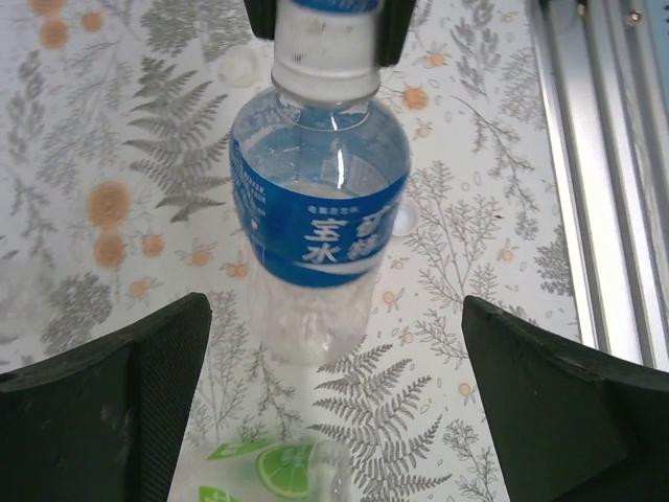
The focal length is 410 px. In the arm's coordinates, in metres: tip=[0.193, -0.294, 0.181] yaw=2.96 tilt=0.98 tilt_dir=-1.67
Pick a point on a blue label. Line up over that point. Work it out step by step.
Blue label: pixel (312, 241)
Going straight down, the gripper lands at: (362, 298)
Offset right in the picture ≈ -0.004 m
Offset up in the picture ≈ 0.021 m
Picture right, in the arm's axes = (cos(yaw), sin(yaw)) = (cos(2.96), sin(2.96)) = (-0.984, 0.181)
Picture up, in the arm's axes = (-sin(yaw), cos(yaw)) = (-0.181, -0.984)
Move = offset right × picture right + offset up × picture up = -0.004 × (-0.984, 0.181) + 0.021 × (-0.181, -0.984) = (0.000, -0.021) m
New position = tip + move = (0.193, -0.294) + (0.000, -0.021) = (0.193, -0.315) m
Length of the move = √(0.000² + (-0.021)²) = 0.021 m
Lined up to begin with (within 0.02 m)? 0.021 ≥ 0.02, so no
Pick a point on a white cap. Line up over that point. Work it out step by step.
White cap: pixel (324, 49)
Going straight down, the gripper lands at: (362, 298)
Offset right in the picture ≈ 0.005 m, after correcting for the viewing angle (in raw pixels, the point is left of the landing spot)
Offset up in the picture ≈ 0.064 m
Picture right, in the arm's axes = (cos(yaw), sin(yaw)) = (cos(2.96), sin(2.96)) = (-0.984, 0.181)
Picture up, in the arm's axes = (-sin(yaw), cos(yaw)) = (-0.181, -0.984)
Move = offset right × picture right + offset up × picture up = 0.005 × (-0.984, 0.181) + 0.064 × (-0.181, -0.984) = (-0.017, -0.062) m
New position = tip + move = (0.193, -0.294) + (-0.017, -0.062) = (0.176, -0.356) m
Length of the move = √((-0.017)² + (-0.062)²) = 0.064 m
Lined up to begin with (within 0.02 m)? 0.064 ≥ 0.02, so no
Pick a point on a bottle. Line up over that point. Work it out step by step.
Bottle: pixel (321, 156)
Going straight down, the gripper lands at: (362, 298)
Offset right in the picture ≈ 0.000 m
Offset up in the picture ≈ 0.044 m
Picture right, in the arm's axes = (cos(yaw), sin(yaw)) = (cos(2.96), sin(2.96)) = (-0.984, 0.181)
Picture up, in the arm's axes = (-sin(yaw), cos(yaw)) = (-0.181, -0.984)
Move = offset right × picture right + offset up × picture up = 0.000 × (-0.984, 0.181) + 0.044 × (-0.181, -0.984) = (-0.008, -0.043) m
New position = tip + move = (0.193, -0.294) + (-0.008, -0.043) = (0.185, -0.337) m
Length of the move = √((-0.008)² + (-0.043)²) = 0.044 m
Lined up to begin with (within 0.02 m)? 0.044 ≥ 0.02, so no
